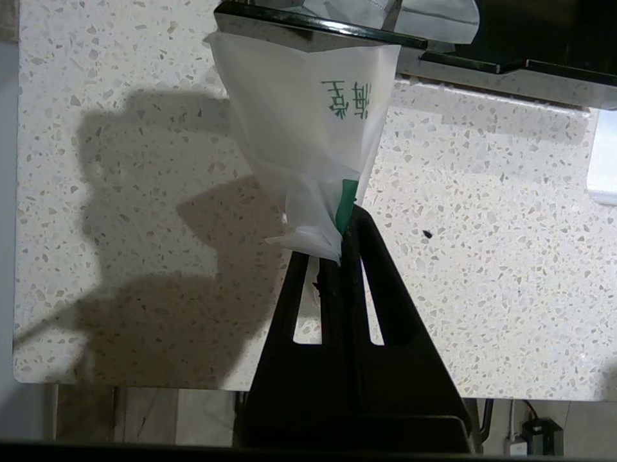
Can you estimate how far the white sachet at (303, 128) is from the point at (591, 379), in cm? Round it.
28
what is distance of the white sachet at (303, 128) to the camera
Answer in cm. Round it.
10
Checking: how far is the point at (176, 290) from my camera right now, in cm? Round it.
23
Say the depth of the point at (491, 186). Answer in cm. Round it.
25
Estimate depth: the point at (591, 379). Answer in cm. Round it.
27
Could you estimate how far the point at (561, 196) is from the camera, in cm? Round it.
25
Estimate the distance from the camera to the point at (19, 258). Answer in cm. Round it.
21
